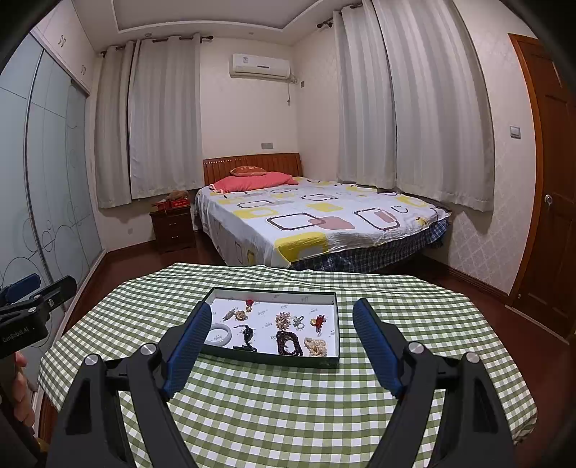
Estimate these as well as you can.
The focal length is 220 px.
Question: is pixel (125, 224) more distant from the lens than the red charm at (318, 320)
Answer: yes

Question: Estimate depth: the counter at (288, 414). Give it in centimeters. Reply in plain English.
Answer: From the lens, the counter at (288, 414) is about 27.4 centimeters away.

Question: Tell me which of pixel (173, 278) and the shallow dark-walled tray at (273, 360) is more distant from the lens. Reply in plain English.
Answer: Comparing the shallow dark-walled tray at (273, 360) and pixel (173, 278), the more distant object is pixel (173, 278).

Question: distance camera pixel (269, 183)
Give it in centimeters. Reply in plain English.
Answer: The range from the camera to pixel (269, 183) is 232.8 centimeters.

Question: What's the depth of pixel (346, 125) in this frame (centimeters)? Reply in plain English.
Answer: Pixel (346, 125) has a depth from the camera of 194.2 centimeters.

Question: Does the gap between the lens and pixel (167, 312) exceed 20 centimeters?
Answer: yes

